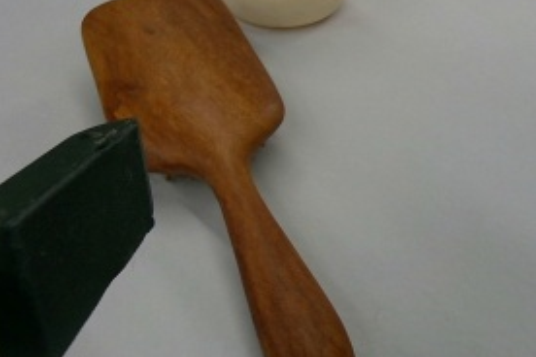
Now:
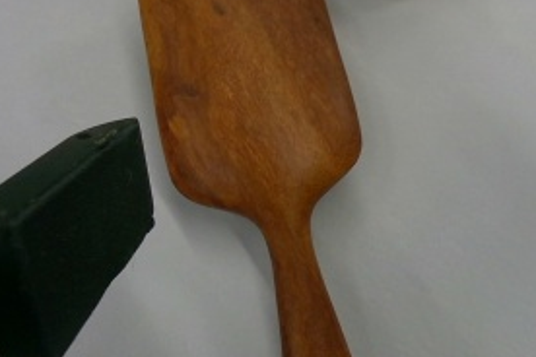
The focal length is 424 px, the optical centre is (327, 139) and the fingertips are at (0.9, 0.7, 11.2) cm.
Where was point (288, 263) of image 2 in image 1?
[232, 196]
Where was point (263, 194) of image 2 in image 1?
[201, 146]
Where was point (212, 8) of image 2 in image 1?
[143, 31]
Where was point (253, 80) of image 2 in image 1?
[182, 70]
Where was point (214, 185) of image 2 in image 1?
[158, 148]
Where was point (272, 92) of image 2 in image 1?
[200, 75]
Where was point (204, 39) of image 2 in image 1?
[139, 51]
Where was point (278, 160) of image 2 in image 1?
[211, 119]
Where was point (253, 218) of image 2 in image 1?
[196, 168]
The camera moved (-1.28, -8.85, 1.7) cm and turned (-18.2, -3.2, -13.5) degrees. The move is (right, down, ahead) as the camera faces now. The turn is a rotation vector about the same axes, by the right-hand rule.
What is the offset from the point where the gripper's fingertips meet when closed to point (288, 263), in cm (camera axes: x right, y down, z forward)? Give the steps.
In image 1: (232, 196)
Lens distortion: small
Without the rotation = (232, 196) rotated by (18.2, 3.2, 13.5) degrees = (261, 40)
Disparity in y = 40 - 263 = -223 px
Pixels from centre = 40 - 139 = -99 px
Depth = (focal length * move down - pixels from centre * move ahead) / disparity = (424 * (-8.85) - (-99) * 1.7) / (-223) = (-3752.4 - (-168.3)) / (-223) = -3584.1 / (-223) = 16.1 cm
Right of the camera = (x - centre x) * depth / focal length = (288 - 327) * 16.1 / 424 = -1.5 cm
Down from the camera = (y - centre y) * depth / focal length = (263 - 139) * 16.1 / 424 = 4.7 cm
From the fingertips = (right, down, depth) - fingertips = (-1.5, 4.7, 16.1) - (0.9, 0.7, 11.2) = (-2.4, 4.0, 4.9) cm
Between the fingers? no
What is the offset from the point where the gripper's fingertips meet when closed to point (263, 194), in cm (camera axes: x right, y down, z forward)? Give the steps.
In image 1: (201, 146)
Lens distortion: small
Without the rotation = (201, 146) rotated by (18.2, 3.2, 13.5) degrees = (238, -19)
Disparity in y = -19 - 194 = -213 px
Pixels from centre = -19 - 139 = -158 px
Depth = (focal length * move down - pixels from centre * move ahead) / disparity = (424 * (-8.85) - (-158) * 1.7) / (-213) = (-3752.4 - (-268.6)) / (-213) = -3483.8 / (-213) = 16.4 cm
Right of the camera = (x - centre x) * depth / focal length = (263 - 327) * 16.4 / 424 = -2.5 cm
Down from the camera = (y - centre y) * depth / focal length = (194 - 139) * 16.4 / 424 = 2.1 cm
From the fingertips = (right, down, depth) - fingertips = (-2.5, 2.1, 16.4) - (0.9, 0.7, 11.2) = (-3.4, 1.4, 5.2) cm
Between the fingers? no
